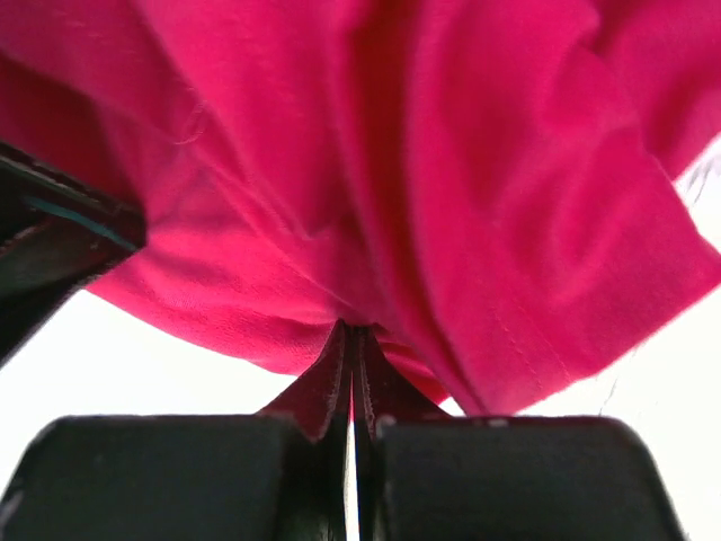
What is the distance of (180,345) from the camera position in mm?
165

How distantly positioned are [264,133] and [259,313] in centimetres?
5.9

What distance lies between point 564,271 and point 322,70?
8.3 centimetres

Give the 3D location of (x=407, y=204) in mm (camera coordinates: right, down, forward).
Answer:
(13, -18, 115)

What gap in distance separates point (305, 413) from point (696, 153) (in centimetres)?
11.5

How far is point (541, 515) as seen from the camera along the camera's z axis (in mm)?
29

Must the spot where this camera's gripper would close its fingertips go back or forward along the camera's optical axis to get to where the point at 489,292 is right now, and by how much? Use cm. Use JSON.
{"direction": "back", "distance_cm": 2.6}

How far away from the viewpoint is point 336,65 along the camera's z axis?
0.107m

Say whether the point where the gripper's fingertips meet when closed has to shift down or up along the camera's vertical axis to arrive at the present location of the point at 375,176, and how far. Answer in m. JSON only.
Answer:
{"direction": "up", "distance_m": 0.046}

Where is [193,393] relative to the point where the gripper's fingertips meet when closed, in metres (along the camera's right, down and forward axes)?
(-0.065, 0.029, 0.029)

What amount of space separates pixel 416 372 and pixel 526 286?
0.043 meters

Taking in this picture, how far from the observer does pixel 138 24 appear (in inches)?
4.28

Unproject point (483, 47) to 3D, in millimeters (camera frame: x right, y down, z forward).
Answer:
(29, -52, 102)

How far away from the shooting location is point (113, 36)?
4.35 inches

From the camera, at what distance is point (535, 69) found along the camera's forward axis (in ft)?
0.333

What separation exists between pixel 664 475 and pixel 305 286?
17.2 centimetres

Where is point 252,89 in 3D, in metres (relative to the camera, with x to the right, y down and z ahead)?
(-0.026, -0.045, 0.109)

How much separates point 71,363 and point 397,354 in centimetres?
13.2

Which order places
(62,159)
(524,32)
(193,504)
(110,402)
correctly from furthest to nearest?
(110,402) → (62,159) → (524,32) → (193,504)

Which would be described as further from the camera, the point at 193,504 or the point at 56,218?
the point at 56,218

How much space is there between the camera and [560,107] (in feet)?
0.343

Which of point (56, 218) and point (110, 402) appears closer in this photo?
point (56, 218)

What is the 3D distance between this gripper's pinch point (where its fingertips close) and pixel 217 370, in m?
0.059

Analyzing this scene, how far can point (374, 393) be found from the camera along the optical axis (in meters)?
0.087

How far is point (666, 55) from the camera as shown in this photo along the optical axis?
102 mm

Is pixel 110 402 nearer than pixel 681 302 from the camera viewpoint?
No

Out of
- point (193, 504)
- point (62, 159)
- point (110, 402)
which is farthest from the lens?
point (110, 402)
